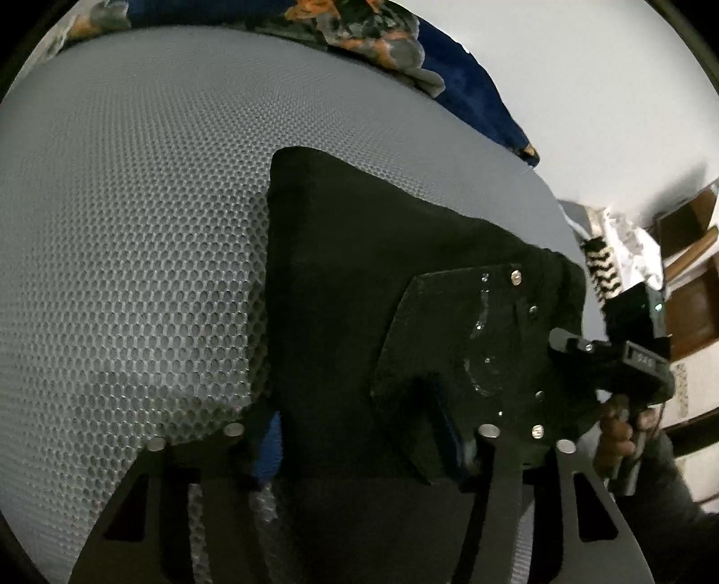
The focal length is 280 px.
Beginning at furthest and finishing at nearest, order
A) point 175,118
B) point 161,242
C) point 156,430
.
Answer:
point 175,118
point 161,242
point 156,430

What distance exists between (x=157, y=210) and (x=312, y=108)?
16.9 cm

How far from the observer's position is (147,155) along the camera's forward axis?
115 millimetres

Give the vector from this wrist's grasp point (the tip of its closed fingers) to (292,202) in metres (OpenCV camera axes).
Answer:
(-0.034, -0.086, 0.000)

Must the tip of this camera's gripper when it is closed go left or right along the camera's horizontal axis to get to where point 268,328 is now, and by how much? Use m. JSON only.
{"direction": "left", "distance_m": 0.040}

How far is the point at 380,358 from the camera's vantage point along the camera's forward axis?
0.112 m

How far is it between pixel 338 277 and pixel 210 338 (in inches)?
2.46

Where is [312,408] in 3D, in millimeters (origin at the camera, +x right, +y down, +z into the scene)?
(-18, 41, 101)

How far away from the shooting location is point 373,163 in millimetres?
207

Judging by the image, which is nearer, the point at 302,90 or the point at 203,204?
the point at 203,204

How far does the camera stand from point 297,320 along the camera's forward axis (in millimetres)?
112

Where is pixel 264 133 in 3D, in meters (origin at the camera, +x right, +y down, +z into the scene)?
(-0.069, -0.123, 0.164)

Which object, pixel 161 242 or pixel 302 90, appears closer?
pixel 161 242

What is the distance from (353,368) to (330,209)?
7.7 cm

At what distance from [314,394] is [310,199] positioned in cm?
9.3

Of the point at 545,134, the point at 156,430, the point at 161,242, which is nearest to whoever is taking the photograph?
the point at 156,430

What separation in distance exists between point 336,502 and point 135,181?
19.2 cm

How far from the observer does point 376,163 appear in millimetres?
210

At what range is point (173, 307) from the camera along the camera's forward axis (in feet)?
0.338

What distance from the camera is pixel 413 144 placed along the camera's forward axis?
25.5cm

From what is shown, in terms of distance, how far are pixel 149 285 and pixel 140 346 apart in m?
0.028

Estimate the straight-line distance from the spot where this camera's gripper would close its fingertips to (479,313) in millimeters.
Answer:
70

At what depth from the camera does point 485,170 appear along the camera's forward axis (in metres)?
0.336

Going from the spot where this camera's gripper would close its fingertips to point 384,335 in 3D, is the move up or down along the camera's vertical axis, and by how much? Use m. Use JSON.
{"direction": "up", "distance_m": 0.021}

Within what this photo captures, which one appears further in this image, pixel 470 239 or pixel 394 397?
pixel 470 239

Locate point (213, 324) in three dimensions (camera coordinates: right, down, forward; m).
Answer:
(-0.064, 0.009, 0.110)

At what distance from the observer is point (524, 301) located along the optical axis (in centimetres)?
15.0
